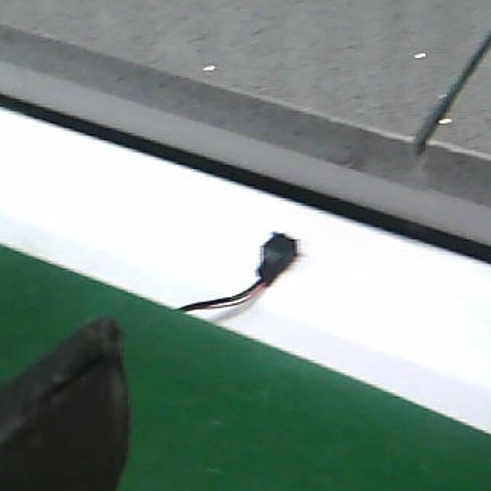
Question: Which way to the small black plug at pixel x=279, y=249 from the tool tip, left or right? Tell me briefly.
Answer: Going by the photo, left.

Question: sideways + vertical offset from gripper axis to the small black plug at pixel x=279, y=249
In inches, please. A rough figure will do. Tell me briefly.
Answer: It's 2in left and 7in down in the gripper's frame.

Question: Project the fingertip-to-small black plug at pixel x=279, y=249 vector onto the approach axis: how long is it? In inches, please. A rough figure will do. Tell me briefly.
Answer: Approximately 14in.

